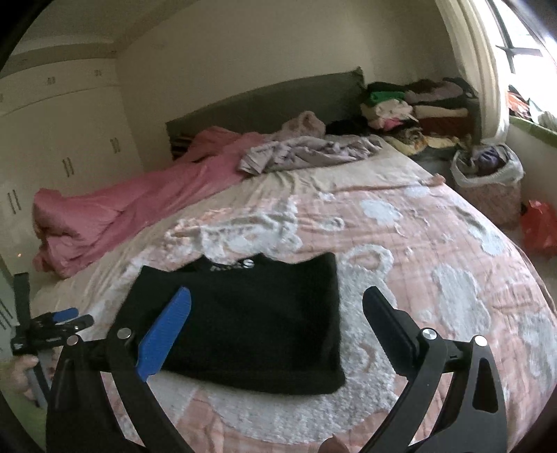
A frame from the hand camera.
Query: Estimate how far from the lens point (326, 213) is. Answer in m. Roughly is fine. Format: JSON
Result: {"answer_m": 0.54}
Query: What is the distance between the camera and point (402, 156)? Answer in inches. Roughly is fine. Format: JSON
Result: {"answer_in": 33}
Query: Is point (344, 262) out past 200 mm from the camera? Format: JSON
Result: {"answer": true}
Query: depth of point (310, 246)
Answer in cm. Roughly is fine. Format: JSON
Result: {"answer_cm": 43}
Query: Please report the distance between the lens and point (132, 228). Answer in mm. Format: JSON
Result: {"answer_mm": 830}
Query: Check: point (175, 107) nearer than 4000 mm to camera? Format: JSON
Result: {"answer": true}
